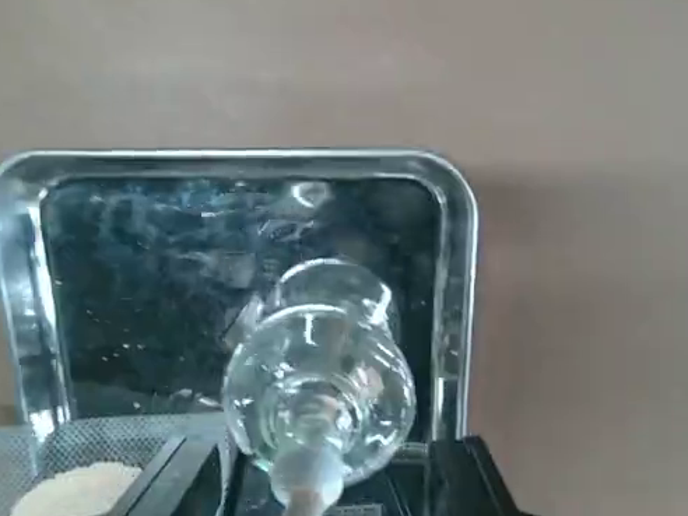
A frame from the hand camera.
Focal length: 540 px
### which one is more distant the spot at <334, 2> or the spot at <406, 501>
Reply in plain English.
The spot at <406, 501> is the farther one.

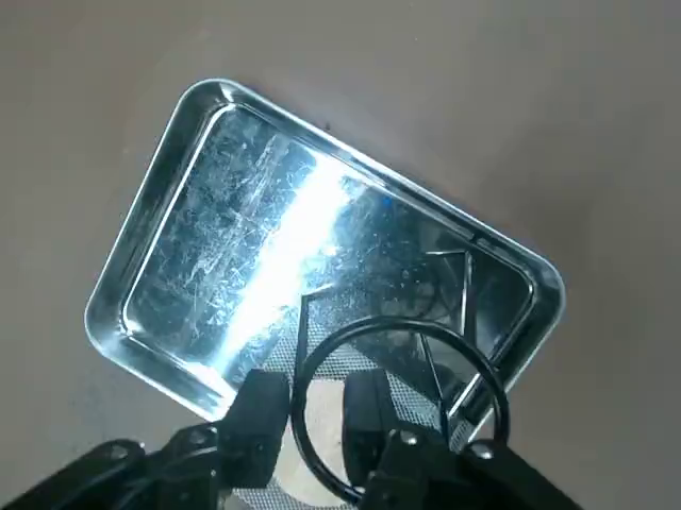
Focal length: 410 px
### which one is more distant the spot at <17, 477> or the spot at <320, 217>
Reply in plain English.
The spot at <17, 477> is the farther one.

